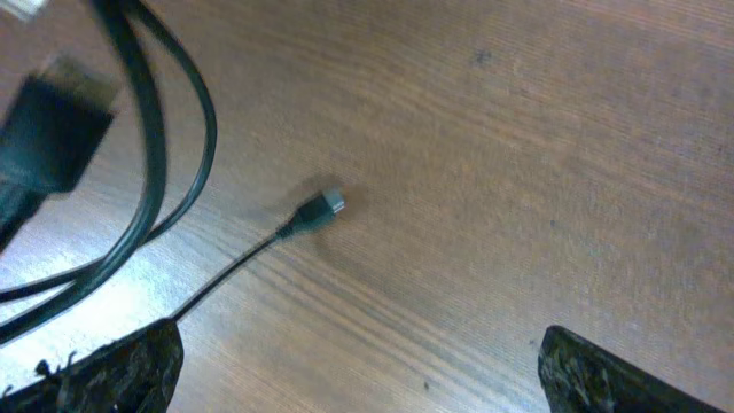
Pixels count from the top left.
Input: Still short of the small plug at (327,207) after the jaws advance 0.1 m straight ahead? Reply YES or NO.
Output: YES.
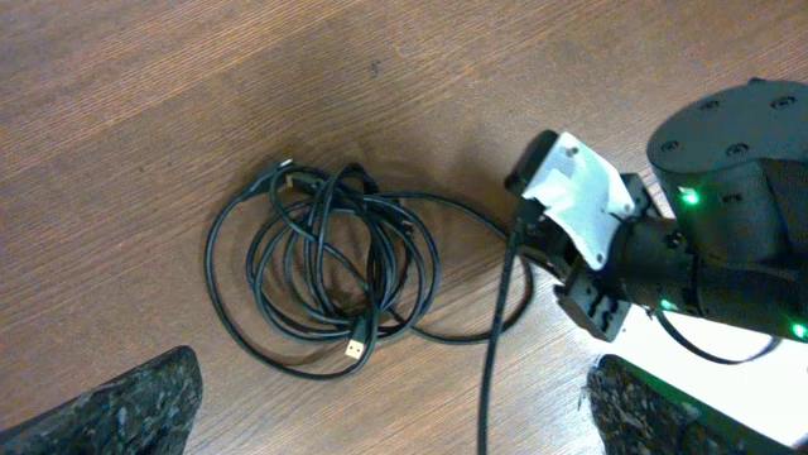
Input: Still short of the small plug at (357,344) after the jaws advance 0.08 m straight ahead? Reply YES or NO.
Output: YES.
